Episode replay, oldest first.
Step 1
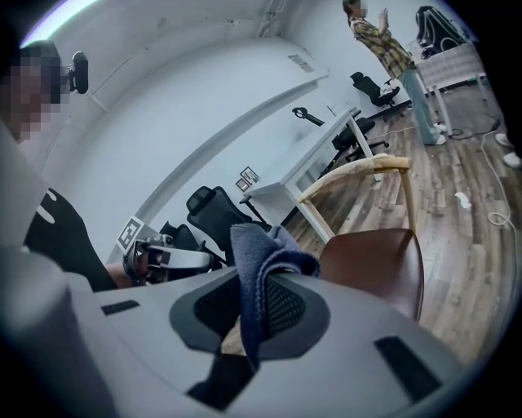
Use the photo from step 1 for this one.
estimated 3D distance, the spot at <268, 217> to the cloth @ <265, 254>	154 cm
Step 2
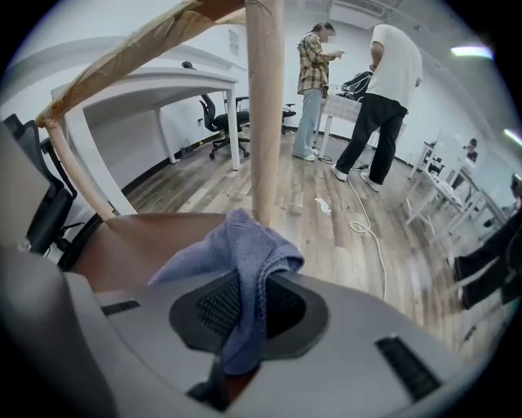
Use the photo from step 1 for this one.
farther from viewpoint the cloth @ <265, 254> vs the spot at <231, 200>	the spot at <231, 200>
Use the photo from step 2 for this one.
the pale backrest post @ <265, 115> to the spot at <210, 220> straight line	14 cm
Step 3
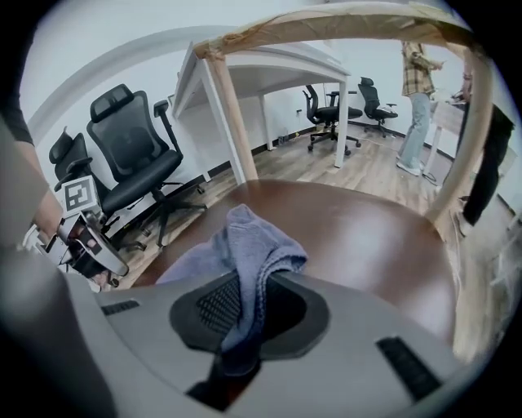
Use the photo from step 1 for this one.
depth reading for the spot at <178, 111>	109 cm
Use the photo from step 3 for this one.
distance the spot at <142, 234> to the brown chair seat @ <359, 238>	136 cm
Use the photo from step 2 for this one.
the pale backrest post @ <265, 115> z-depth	8 cm
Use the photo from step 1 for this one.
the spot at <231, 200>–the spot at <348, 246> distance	118 cm
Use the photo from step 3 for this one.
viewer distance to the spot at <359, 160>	96 cm
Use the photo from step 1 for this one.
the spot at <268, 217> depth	162 cm
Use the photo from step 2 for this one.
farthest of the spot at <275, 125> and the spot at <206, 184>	the spot at <206, 184>
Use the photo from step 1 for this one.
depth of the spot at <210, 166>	139 cm
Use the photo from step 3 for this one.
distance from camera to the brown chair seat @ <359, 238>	11 cm
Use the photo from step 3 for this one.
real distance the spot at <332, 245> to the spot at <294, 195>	9 cm
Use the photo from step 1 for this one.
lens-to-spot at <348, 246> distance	40 cm
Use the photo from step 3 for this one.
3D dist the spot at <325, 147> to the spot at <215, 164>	129 cm
